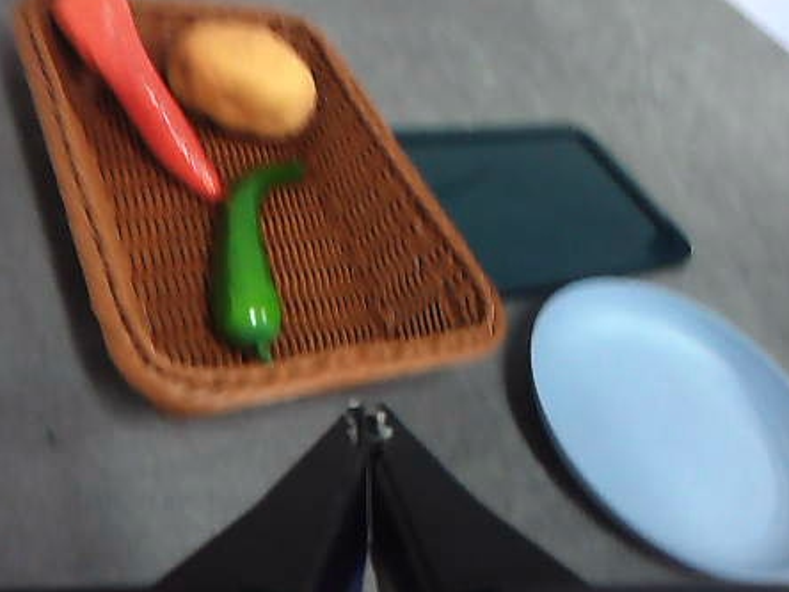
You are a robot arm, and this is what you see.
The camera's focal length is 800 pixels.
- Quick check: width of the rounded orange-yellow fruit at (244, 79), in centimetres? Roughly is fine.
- 9 cm
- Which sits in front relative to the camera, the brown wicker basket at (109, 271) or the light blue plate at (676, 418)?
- the brown wicker basket
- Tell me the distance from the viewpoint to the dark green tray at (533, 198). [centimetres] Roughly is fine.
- 59 cm
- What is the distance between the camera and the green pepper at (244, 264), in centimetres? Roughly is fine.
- 40 cm
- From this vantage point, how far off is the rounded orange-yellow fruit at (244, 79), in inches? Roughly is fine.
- 18 in
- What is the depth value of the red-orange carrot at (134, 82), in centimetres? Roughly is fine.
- 44 cm
